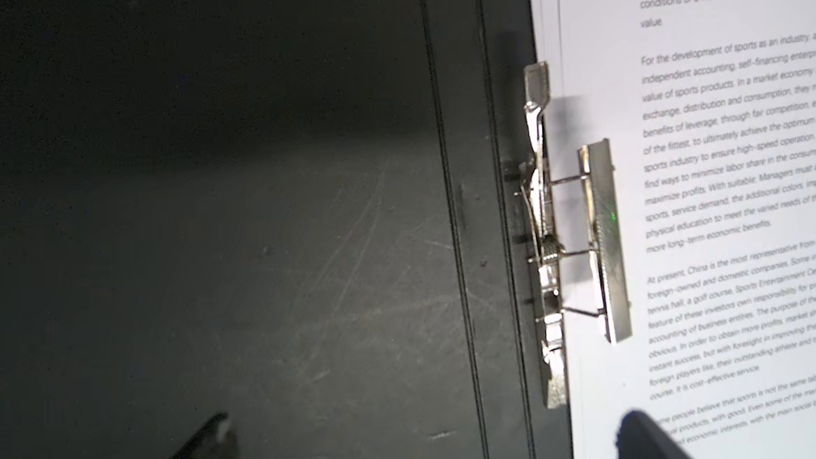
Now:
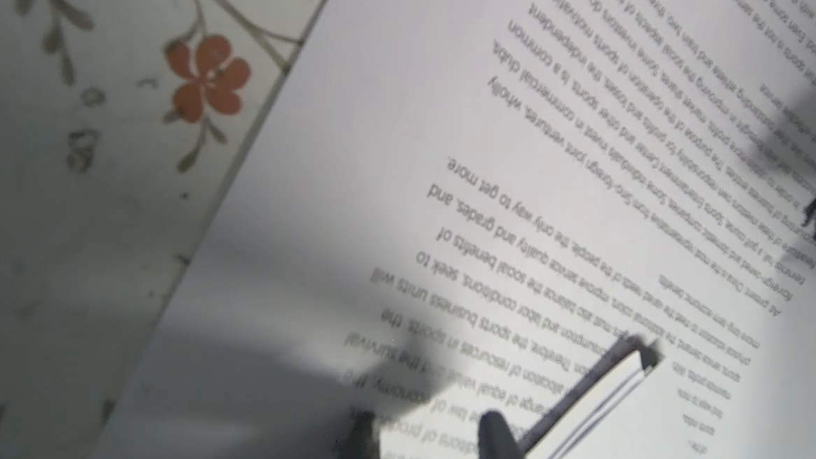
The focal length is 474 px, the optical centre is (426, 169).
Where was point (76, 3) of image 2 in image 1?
out of view
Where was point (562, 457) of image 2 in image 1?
out of view
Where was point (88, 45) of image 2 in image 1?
out of view
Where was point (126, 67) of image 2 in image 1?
out of view
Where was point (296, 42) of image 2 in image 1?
out of view
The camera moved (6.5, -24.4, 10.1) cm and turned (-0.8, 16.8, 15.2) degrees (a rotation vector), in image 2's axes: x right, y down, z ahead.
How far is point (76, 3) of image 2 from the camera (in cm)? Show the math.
In image 1: out of view, so can't triangulate
Depth ≈ 6.8 cm
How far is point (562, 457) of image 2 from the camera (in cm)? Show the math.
In image 1: out of view, so can't triangulate
Depth ≈ 12.4 cm
